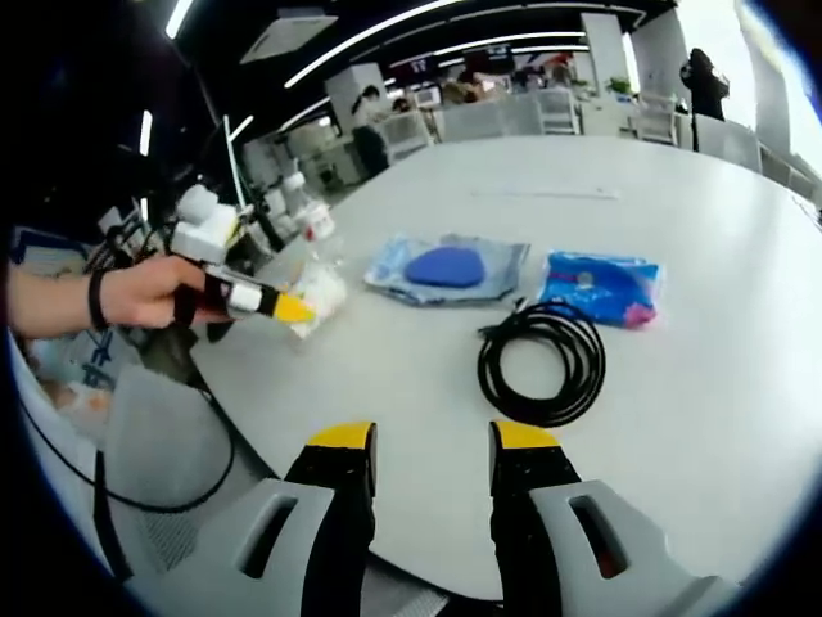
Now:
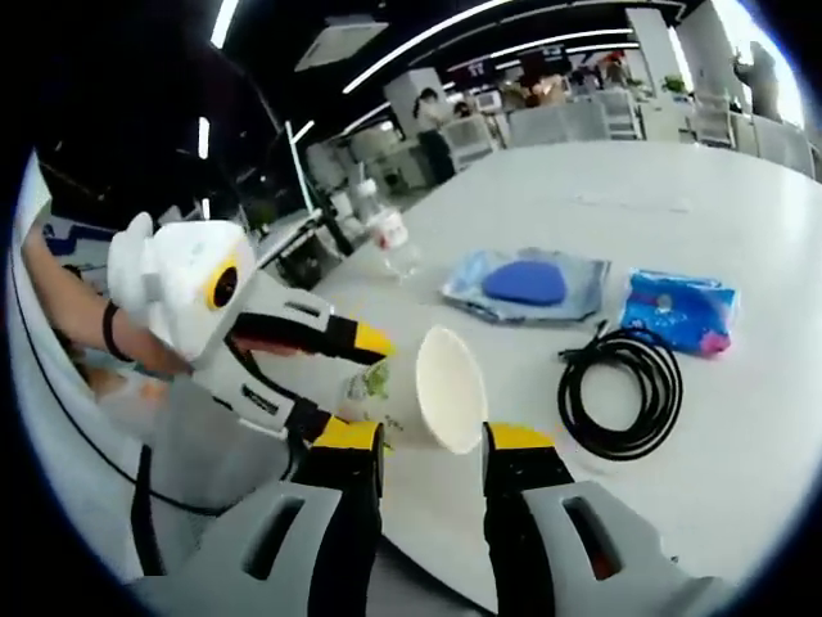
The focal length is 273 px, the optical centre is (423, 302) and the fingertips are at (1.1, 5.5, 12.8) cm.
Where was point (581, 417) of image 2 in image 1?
[503, 389]
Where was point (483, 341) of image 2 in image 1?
[405, 323]
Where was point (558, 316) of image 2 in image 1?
[476, 296]
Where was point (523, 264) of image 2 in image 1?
[444, 250]
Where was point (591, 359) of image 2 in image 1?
[509, 334]
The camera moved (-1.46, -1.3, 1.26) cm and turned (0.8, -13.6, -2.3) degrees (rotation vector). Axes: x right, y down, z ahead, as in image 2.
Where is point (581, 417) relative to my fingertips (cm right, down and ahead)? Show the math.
Match in image 1: (503, 389)
Lens distortion: too large to triangulate
Depth by eye: about 16.7 cm
Right of the camera: about 11.9 cm
Down from the camera: about 8.7 cm
From the fingertips = (right, down, depth) - fingertips = (11.9, 8.7, 16.7) - (1.1, 5.5, 12.8) = (10.8, 3.2, 3.9) cm
Would closing now pinch that exact spot? no
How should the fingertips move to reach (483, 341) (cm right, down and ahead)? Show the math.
Match in image 1: (405, 323)
Lens distortion: too large to triangulate
Depth by eye: about 28.8 cm
Right of the camera: about 6.5 cm
Down from the camera: about 4.2 cm
From the fingertips = (right, down, depth) - fingertips = (6.5, 4.2, 28.8) - (1.1, 5.5, 12.8) = (5.4, -1.3, 16.0) cm
Would closing now pinch that exact spot? no
